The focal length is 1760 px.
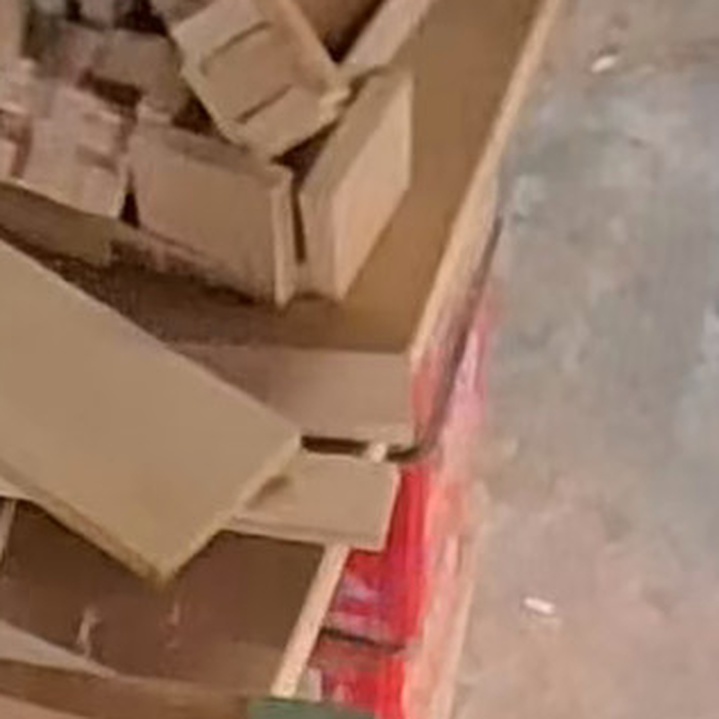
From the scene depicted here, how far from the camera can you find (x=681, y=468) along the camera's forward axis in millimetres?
1756

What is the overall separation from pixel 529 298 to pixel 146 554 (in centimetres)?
112.5

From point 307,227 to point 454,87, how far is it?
0.541ft

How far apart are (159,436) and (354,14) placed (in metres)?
0.234

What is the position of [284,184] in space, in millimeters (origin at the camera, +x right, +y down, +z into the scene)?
(-35, -81, 834)

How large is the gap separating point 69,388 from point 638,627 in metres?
0.963

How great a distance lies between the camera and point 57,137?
2.863ft

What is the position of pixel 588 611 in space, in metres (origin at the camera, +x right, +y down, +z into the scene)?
(0.216, 0.237, 1.651)

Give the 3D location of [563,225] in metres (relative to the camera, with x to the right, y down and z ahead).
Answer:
(0.213, -0.138, 1.873)

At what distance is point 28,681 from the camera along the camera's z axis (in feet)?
2.307

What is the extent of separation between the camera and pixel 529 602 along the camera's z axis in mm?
1646

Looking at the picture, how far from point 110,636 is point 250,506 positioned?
0.084 m

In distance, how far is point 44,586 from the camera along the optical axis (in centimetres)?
78.2

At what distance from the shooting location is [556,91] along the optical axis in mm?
2015

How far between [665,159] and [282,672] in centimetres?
124.6

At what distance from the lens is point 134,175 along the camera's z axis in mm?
883

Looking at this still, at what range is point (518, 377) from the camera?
178.7cm

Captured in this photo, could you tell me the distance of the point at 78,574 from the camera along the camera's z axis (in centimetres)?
77.7
